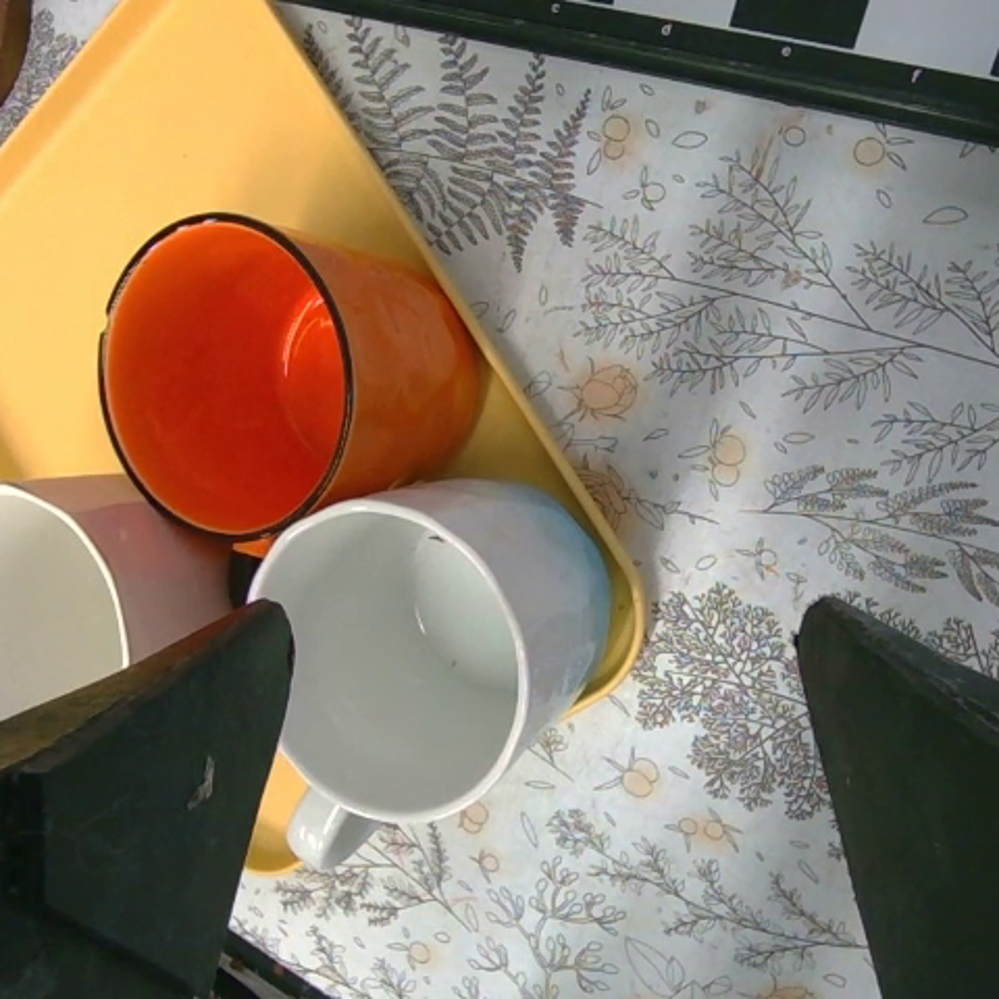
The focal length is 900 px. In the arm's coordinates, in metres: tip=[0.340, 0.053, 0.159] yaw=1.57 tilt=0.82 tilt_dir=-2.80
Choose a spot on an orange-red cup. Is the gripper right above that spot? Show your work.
Orange-red cup: at (263, 375)
Spot straight below the gripper: (713, 512)
Gap right in the image ~ -0.155 m
Gap up in the image ~ 0.046 m
Image right, in the arm's axes = (cos(yaw), sin(yaw)) = (cos(1.57), sin(1.57)) = (0.001, 1.000)
Image up, in the arm's axes = (-sin(yaw), cos(yaw)) = (-1.000, 0.001)
Move = gap right * image right + gap up * image up = -0.155 * (0.001, 1.000) + 0.046 * (-1.000, 0.001) = (-0.046, -0.155) m
Goal = tip + move = (0.340, 0.053) + (-0.046, -0.155) = (0.294, -0.102) m
Length of the move = sqrt((-0.046)**2 + (-0.155)**2) = 0.162 m
Lined up (within 0.02 m)? 0.162 >= 0.02, so no
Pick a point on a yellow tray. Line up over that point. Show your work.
Yellow tray: at (34, 229)
Spot straight below the gripper: (713, 512)
Gap right in the image ~ -0.281 m
Gap up in the image ~ 0.109 m
Image right, in the arm's axes = (cos(yaw), sin(yaw)) = (cos(1.57), sin(1.57)) = (0.001, 1.000)
Image up, in the arm's axes = (-sin(yaw), cos(yaw)) = (-1.000, 0.001)
Move = gap right * image right + gap up * image up = -0.281 * (0.001, 1.000) + 0.109 * (-1.000, 0.001) = (-0.109, -0.281) m
Goal = tip + move = (0.340, 0.053) + (-0.109, -0.281) = (0.231, -0.228) m
Length of the move = sqrt((-0.109)**2 + (-0.281)**2) = 0.301 m
Lined up before the move (within 0.02 m)? 0.301 >= 0.02, so no
